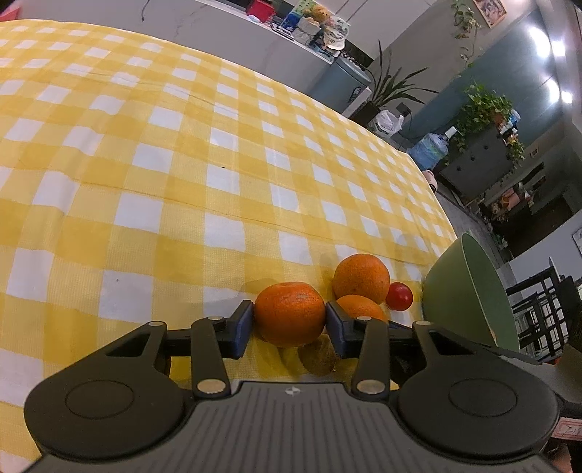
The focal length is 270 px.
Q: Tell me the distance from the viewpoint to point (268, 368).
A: Close to 6.3 in.
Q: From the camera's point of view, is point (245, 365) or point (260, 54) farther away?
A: The farther one is point (260, 54).
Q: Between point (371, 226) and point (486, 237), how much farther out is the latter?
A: It's 116.9 in farther away.
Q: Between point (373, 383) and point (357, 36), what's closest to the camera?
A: Point (373, 383) is closest.
